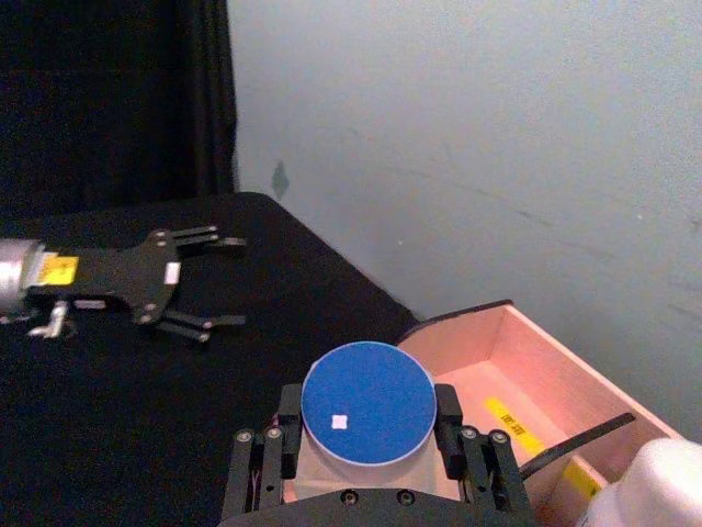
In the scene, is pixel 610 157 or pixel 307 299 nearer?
pixel 610 157

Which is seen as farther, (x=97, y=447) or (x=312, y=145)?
(x=312, y=145)

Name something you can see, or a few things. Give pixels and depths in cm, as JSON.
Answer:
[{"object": "watermelon frost", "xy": [368, 405], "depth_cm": 14.6}]

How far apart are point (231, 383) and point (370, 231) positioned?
27.6 centimetres

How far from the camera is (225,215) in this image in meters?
0.749

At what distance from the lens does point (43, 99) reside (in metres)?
0.730

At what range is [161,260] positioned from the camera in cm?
33.5

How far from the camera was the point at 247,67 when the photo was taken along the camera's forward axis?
0.805 metres

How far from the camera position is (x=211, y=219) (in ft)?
2.412

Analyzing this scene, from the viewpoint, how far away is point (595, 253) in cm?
33.3

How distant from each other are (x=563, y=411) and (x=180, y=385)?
32.7cm

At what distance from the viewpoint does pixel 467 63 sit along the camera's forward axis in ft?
1.292

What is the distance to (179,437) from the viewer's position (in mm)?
359

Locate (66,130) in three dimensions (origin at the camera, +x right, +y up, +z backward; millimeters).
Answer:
(-505, 239, -766)

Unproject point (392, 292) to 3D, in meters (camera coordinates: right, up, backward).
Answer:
(0.058, -0.039, -0.578)

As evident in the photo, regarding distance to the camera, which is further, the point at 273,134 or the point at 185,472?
the point at 273,134

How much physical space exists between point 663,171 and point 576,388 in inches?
6.06

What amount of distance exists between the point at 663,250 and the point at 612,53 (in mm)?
140
